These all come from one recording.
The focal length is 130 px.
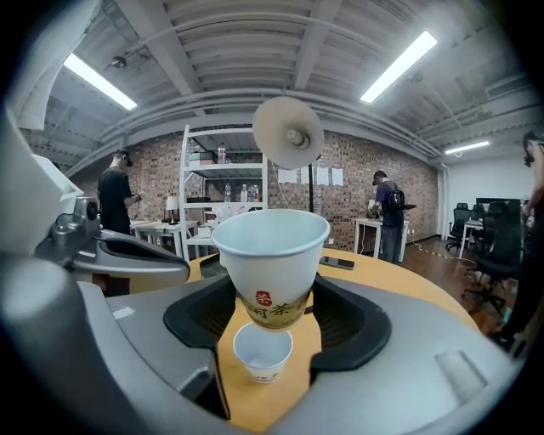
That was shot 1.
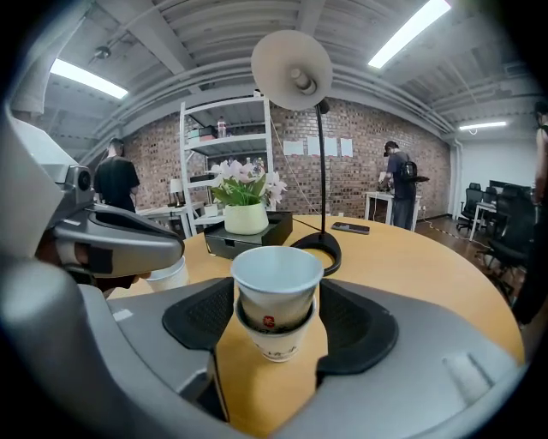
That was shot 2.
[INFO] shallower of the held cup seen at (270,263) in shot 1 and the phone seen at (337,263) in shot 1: The held cup.
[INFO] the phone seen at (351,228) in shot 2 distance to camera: 0.47 m.
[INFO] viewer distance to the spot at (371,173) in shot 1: 2.04 m.
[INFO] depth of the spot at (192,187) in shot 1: 1.80 m.
